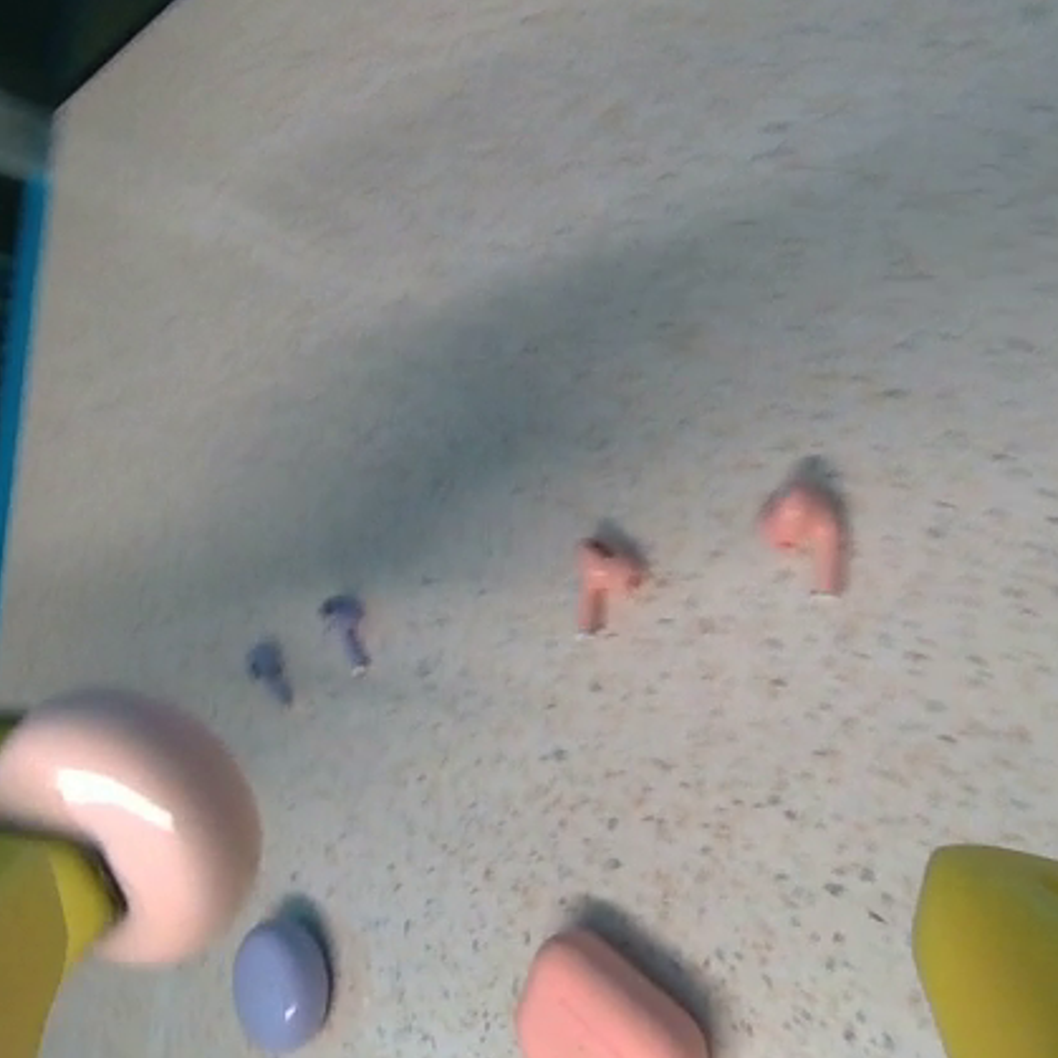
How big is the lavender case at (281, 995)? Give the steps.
Physical span ≈ 4.9 cm
Endpoints: (281, 920), (281, 1054)
Span in the image = 1054 - 920 = 134 px
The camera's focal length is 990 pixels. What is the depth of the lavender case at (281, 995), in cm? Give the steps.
Distance from the camera = focal length × physical span / span in the image = 990 × 4.9 / 134 = 36.2 cm
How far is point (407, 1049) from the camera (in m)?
0.352
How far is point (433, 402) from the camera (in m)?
0.393
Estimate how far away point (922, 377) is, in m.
0.255
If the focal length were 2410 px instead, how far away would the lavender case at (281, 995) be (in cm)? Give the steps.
Distance from the camera = focal length × physical span / span in the image = 2410 × 4.9 / 134 = 88.1 cm
